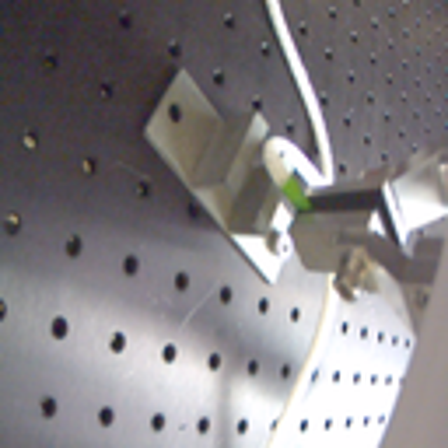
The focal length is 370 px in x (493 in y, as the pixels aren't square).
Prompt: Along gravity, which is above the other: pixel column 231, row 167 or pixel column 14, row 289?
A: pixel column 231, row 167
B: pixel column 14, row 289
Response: A

